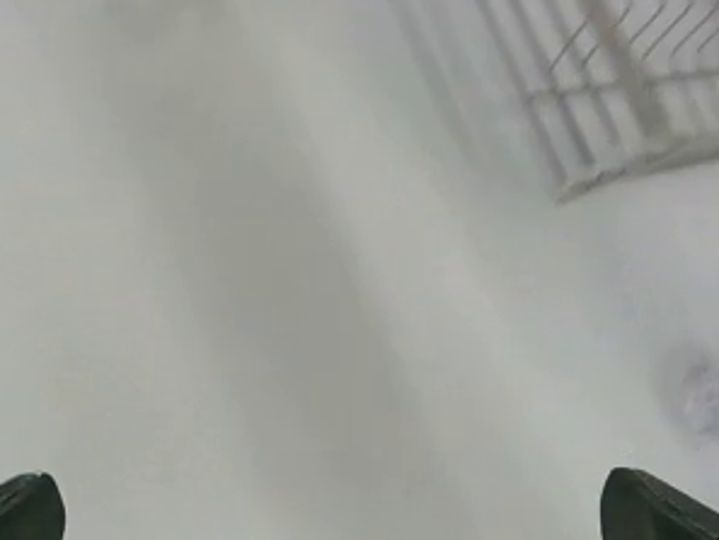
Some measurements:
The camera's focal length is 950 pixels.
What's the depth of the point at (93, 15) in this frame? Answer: Depth: 49.8 cm.
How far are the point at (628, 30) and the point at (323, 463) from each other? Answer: Approximately 42.8 cm.
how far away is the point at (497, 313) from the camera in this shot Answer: It's roughly 54.8 cm from the lens.
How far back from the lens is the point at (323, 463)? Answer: 45.7 cm, roughly.
